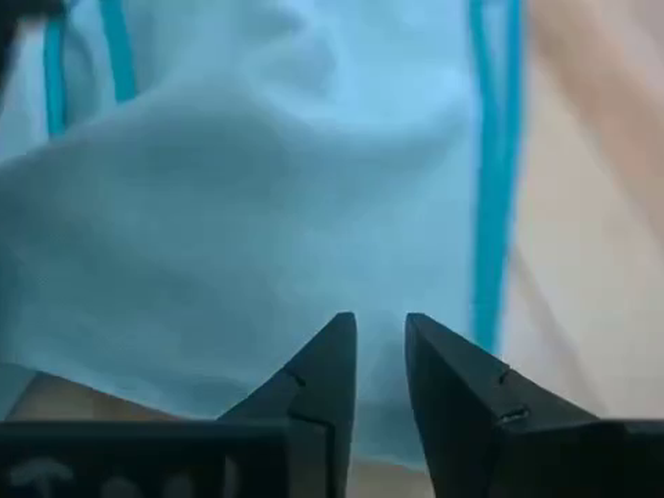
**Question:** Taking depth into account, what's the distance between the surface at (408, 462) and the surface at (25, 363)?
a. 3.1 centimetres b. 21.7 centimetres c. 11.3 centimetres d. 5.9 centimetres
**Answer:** c. 11.3 centimetres

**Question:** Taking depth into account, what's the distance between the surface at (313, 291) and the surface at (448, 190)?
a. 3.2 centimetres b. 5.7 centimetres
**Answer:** b. 5.7 centimetres

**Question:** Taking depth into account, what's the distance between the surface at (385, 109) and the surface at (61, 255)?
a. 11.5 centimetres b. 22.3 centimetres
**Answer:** a. 11.5 centimetres

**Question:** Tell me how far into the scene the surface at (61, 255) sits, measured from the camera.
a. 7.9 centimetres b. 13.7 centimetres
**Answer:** b. 13.7 centimetres

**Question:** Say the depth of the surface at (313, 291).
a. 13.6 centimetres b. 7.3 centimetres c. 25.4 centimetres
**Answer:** a. 13.6 centimetres

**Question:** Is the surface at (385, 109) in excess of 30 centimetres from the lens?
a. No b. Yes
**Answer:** a. No

